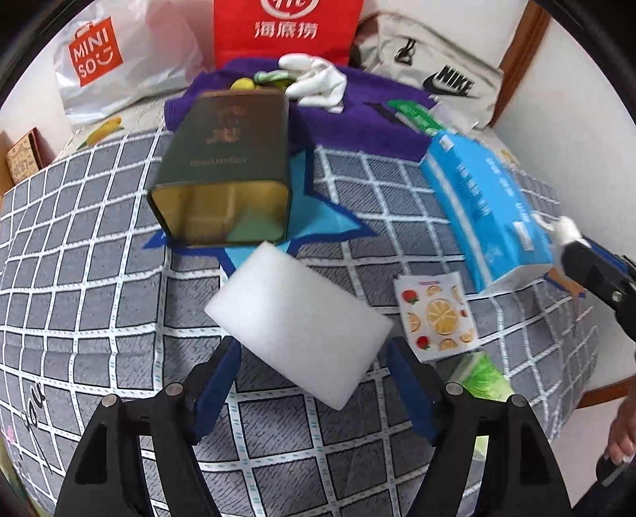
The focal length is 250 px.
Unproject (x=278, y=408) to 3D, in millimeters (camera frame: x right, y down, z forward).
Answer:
(-20, 72, 119)

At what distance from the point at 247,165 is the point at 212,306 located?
0.072 meters

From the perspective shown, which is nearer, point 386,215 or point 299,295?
point 299,295

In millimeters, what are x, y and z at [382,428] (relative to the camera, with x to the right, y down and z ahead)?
(41, 91, 122)

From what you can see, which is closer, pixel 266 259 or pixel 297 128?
pixel 266 259

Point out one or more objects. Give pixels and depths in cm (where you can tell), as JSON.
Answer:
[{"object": "grid-patterned bed", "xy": [100, 319]}, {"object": "white foam block", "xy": [297, 323], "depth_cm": 10.6}, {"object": "dark green tin", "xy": [226, 166], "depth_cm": 10.8}]

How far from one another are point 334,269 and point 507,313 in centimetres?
16.8

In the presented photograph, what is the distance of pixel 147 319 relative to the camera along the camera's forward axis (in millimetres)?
118

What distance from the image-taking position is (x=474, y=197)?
0.538ft

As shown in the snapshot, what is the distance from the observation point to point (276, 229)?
0.485 feet

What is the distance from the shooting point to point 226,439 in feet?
0.340

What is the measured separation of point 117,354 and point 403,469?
0.630ft

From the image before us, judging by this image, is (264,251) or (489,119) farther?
(489,119)

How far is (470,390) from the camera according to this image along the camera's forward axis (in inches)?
4.63

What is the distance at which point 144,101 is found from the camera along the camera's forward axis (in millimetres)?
234

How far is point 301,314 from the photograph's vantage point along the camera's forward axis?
10.8cm

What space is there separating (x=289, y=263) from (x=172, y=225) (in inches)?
3.10

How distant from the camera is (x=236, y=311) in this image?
0.109m
